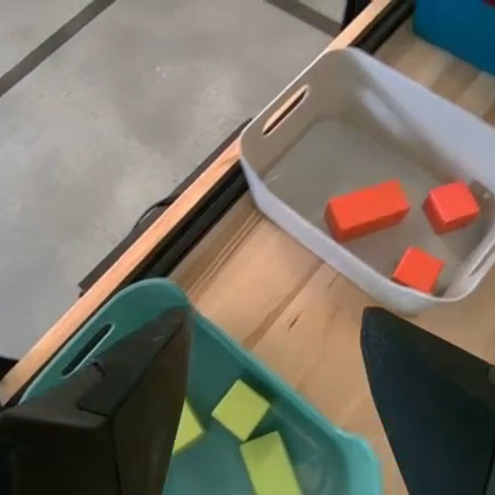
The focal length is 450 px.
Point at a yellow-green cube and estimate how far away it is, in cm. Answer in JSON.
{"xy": [190, 431], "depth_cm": 30.3}
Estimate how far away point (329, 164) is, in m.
0.404
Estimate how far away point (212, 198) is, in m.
0.391
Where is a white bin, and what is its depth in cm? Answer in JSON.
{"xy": [367, 131], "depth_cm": 40.8}
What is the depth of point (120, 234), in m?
1.347
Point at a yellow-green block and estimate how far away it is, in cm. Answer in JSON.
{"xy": [242, 407], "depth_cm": 30.6}
